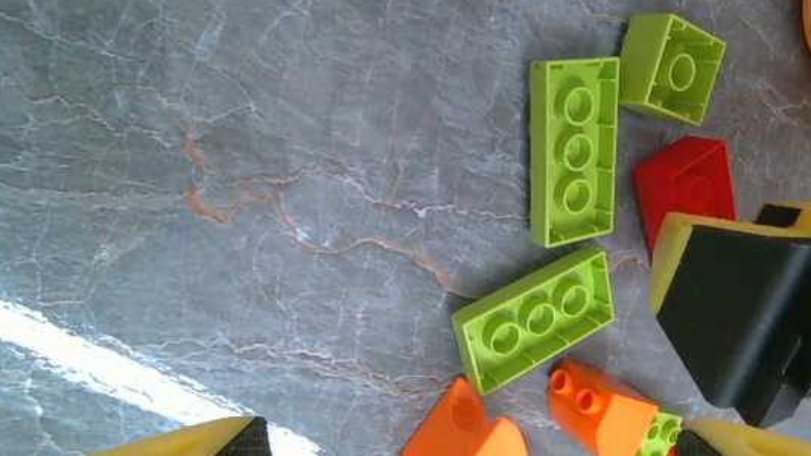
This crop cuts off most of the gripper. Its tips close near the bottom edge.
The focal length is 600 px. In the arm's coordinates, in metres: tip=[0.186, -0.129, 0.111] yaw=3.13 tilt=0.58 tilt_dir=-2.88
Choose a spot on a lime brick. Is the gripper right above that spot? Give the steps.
Lime brick: at (534, 319)
Spot straight below the gripper: (288, 259)
Offset right in the image ~ 0.085 m
Offset up in the image ~ -0.040 m
Image right, in the arm's axes = (cos(yaw), sin(yaw)) = (cos(3.13), sin(3.13)) = (-1.000, 0.012)
Image up, in the arm's axes = (-sin(yaw), cos(yaw)) = (-0.012, -1.000)
Move = offset right * image right + offset up * image up = 0.085 * (-1.000, 0.012) + (-0.040) * (-0.012, -1.000) = (-0.085, 0.041) m
New position = tip + move = (0.186, -0.129) + (-0.085, 0.041) = (0.101, -0.088) m
Distance to move = sqrt((-0.085)**2 + 0.041**2) = 0.094 m
Lined up (within 0.02 m)? 0.094 >= 0.02, so no
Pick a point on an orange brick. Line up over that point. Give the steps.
Orange brick: at (601, 409)
Spot straight below the gripper: (288, 259)
Offset right in the image ~ 0.100 m
Offset up in the image ~ -0.073 m
Image right, in the arm's axes = (cos(yaw), sin(yaw)) = (cos(3.13), sin(3.13)) = (-1.000, 0.012)
Image up, in the arm's axes = (-sin(yaw), cos(yaw)) = (-0.012, -1.000)
Move = offset right * image right + offset up * image up = 0.100 * (-1.000, 0.012) + (-0.073) * (-0.012, -1.000) = (-0.099, 0.074) m
New position = tip + move = (0.186, -0.129) + (-0.099, 0.074) = (0.087, -0.055) m
Distance to move = sqrt((-0.099)**2 + 0.074**2) = 0.124 m
Lined up before the move (within 0.02 m)? 0.124 >= 0.02, so no
